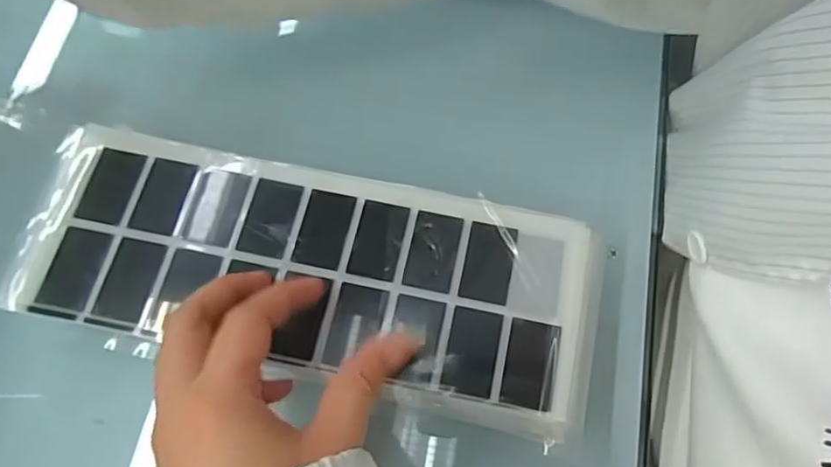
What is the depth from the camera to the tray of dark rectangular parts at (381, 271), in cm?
30.3
